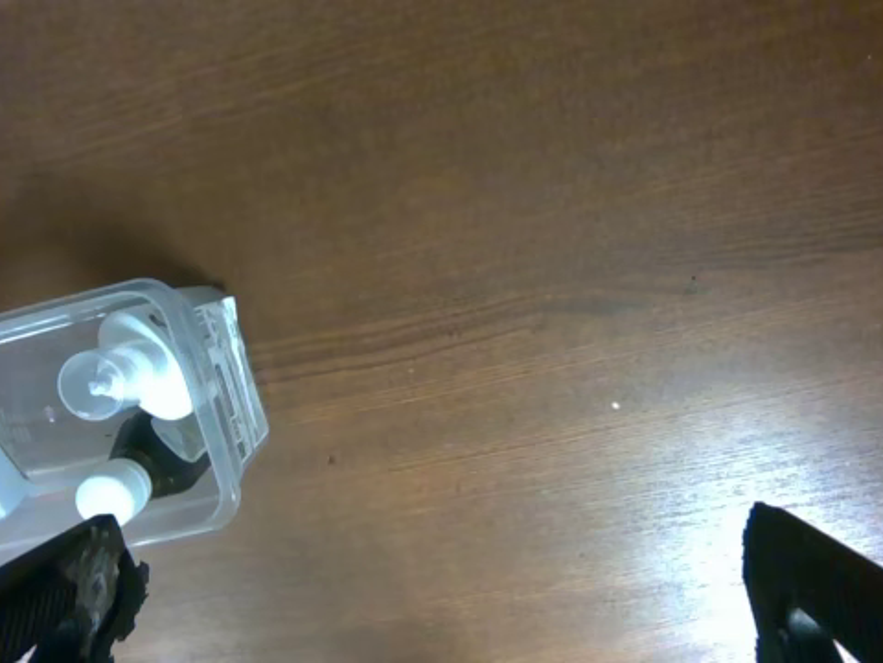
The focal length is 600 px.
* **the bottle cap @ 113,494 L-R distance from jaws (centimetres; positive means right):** -15
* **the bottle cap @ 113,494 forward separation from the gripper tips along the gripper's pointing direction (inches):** 6
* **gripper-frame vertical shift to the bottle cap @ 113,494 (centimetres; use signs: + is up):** -12
